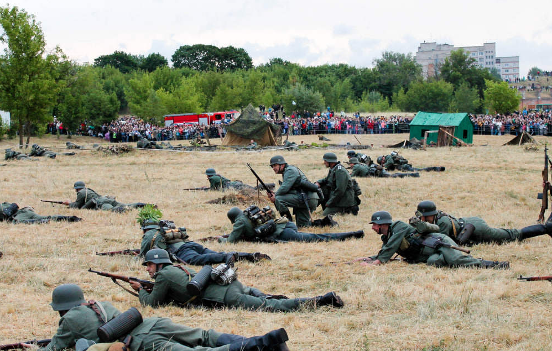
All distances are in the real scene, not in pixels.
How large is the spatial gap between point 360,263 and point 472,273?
5.53 feet

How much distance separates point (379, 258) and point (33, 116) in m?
35.2

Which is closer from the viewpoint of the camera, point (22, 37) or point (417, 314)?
point (417, 314)

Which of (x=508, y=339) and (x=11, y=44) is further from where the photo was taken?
(x=11, y=44)

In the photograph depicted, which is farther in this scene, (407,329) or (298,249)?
(298,249)

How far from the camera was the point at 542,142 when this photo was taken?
34.9 meters

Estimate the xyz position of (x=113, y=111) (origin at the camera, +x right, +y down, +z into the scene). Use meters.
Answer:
(-15.37, -6.05, 56.42)

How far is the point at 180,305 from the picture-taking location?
7.47 meters

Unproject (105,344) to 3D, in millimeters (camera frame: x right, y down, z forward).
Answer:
(-1546, 1532, 5479)

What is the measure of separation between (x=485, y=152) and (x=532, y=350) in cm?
2545

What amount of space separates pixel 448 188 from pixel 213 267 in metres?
11.1

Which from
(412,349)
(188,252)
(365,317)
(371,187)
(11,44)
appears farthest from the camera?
(11,44)

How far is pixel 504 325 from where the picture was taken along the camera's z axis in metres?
6.23

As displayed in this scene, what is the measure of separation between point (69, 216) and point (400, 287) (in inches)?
349

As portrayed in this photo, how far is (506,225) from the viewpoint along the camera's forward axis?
12.6 metres

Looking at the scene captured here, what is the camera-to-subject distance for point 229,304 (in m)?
7.27

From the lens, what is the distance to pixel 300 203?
12943mm

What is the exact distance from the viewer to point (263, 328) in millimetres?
6413

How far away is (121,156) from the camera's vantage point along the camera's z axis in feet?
107

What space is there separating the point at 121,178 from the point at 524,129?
29.3 m

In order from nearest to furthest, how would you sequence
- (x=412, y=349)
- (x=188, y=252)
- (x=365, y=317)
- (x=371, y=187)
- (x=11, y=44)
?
(x=412, y=349)
(x=365, y=317)
(x=188, y=252)
(x=371, y=187)
(x=11, y=44)

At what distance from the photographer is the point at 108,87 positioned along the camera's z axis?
78.4 meters

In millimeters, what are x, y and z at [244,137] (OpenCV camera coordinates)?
(-2021, -2431, 38849)
